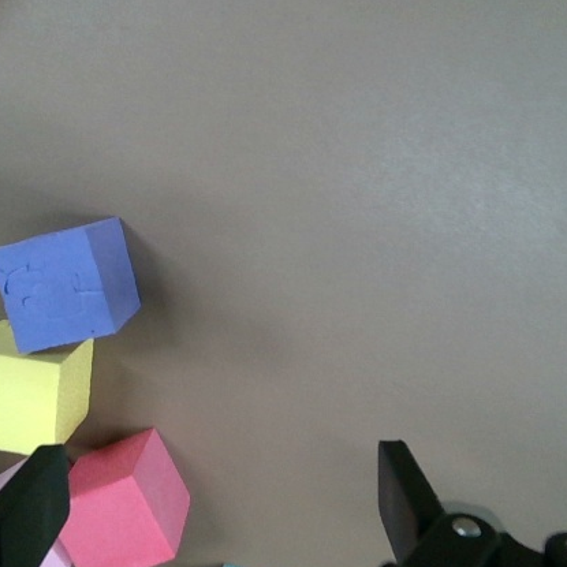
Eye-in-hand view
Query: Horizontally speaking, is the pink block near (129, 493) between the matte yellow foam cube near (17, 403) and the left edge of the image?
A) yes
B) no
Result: B
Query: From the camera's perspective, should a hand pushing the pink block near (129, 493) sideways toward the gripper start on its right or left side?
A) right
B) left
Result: B
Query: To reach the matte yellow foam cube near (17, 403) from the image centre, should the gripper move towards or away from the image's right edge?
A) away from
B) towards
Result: A
